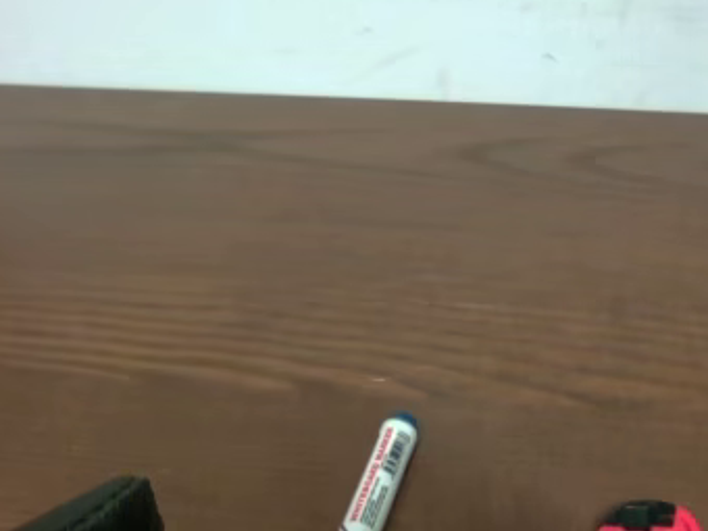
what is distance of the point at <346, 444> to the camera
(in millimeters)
about 295 millimeters
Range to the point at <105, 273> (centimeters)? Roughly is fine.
about 42 centimeters
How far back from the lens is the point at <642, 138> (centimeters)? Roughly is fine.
about 51 centimeters
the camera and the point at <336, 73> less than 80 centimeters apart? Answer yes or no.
yes
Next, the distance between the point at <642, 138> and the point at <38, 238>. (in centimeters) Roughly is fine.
about 43 centimeters
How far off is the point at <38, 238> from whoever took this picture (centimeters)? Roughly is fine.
about 46 centimeters
